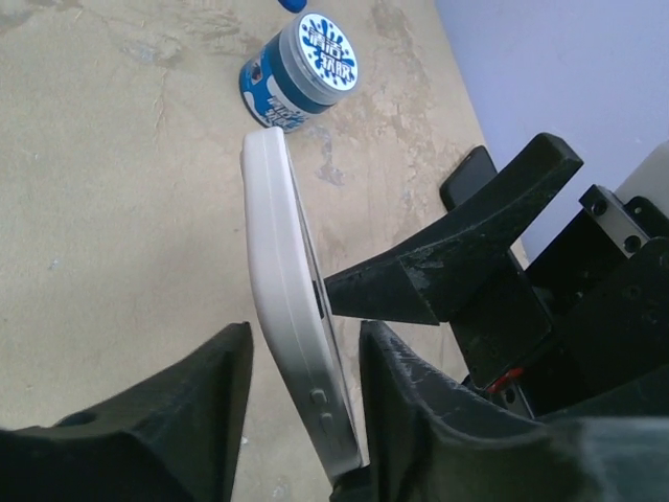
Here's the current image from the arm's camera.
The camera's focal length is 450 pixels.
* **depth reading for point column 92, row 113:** 26.1 cm
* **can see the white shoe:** No
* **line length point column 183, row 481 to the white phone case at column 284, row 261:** 4.5 cm
